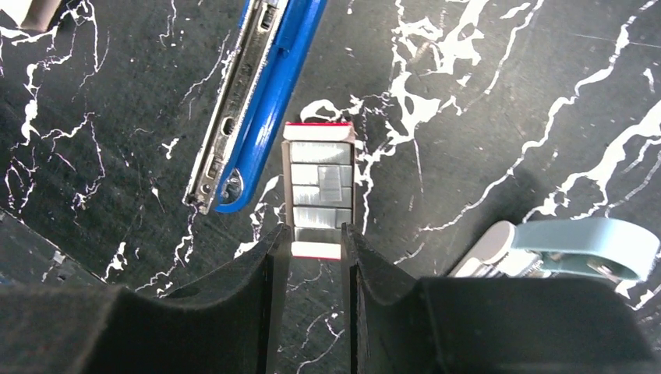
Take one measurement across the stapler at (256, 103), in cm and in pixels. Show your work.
Real span ≈ 3.6 cm
Endpoints: (219, 91), (283, 113)
Span in the image = √((283 − 219)² + (113 − 91)²) = 68 px
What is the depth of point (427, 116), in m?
0.179
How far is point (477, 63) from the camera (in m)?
0.166
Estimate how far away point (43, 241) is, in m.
0.258
